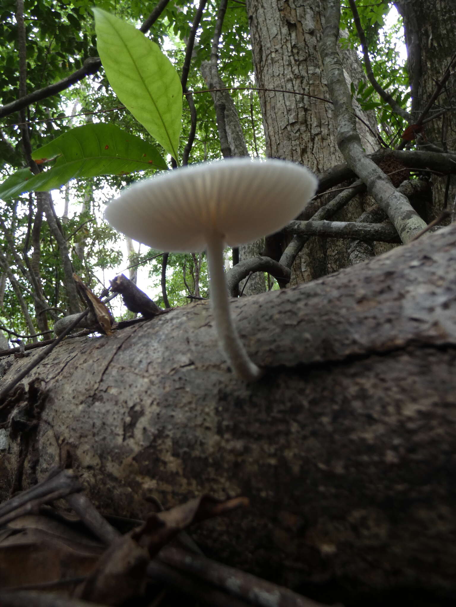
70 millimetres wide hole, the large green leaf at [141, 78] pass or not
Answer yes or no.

yes

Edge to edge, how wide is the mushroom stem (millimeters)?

Close to 7 millimetres.

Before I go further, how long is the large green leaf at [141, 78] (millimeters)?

It comes to about 118 millimetres.

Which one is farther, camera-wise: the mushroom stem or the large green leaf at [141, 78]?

The large green leaf sits farther back.

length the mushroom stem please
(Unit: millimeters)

60 millimetres.

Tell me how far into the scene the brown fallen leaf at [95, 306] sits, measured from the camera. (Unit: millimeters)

The camera is 281 millimetres from the brown fallen leaf at [95, 306].

